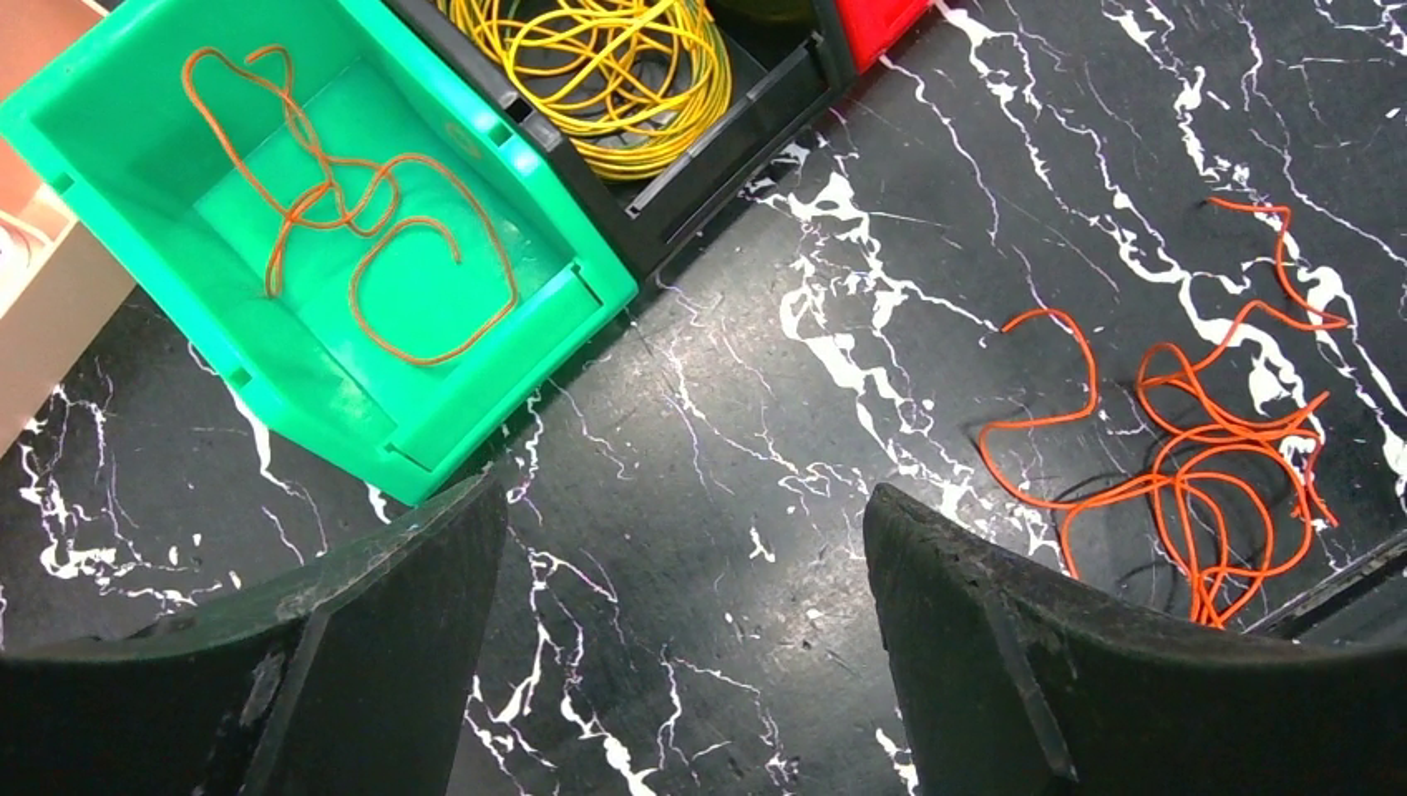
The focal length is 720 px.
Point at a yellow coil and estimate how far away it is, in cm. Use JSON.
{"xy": [583, 108], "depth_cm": 31.0}
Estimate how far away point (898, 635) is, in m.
0.123
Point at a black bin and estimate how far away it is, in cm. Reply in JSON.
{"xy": [793, 65], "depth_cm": 26.6}
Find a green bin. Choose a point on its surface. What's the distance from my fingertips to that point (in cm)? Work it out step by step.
Where the fingertips would meet: pixel (679, 490), depth ≈ 14.9 cm
Green bin: pixel (105, 128), depth ≈ 24.8 cm
Ahead = object depth - fingertip depth = 24.8 - 14.9 = 9.9 cm
Right of the fingertips ≈ -20.3 cm
Down from the fingertips ≈ -11.5 cm
Total distance = √(ahead² + right² + down²) = √(9.9² + (-20.3)² + (-11.5)²) = 25.3 cm
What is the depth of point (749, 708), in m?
0.289
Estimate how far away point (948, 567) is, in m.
0.099
